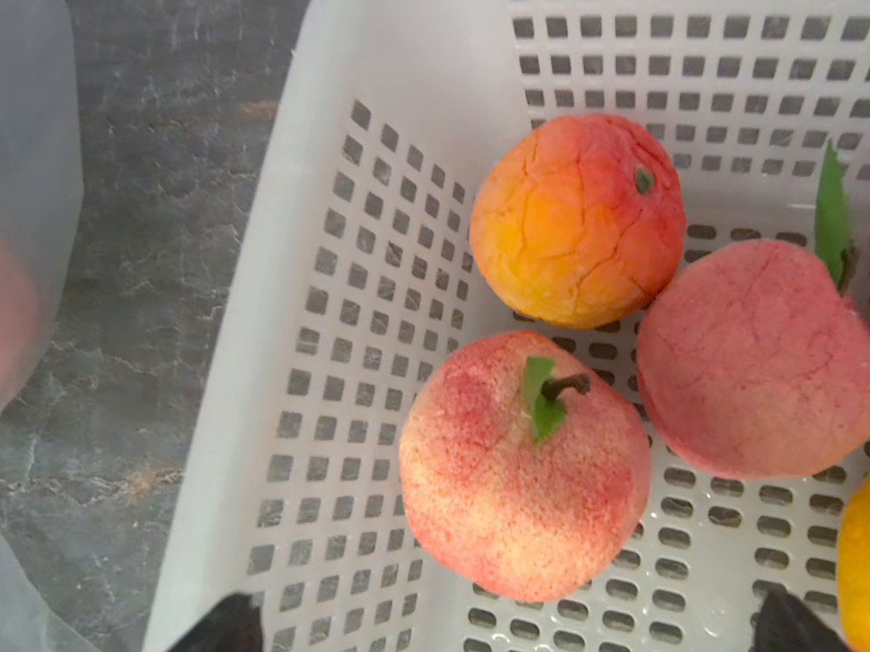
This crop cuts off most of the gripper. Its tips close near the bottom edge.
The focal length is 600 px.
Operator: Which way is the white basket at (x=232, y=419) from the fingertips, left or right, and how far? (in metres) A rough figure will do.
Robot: left by 0.07
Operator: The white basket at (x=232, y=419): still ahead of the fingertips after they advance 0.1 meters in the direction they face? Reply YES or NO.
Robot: NO.
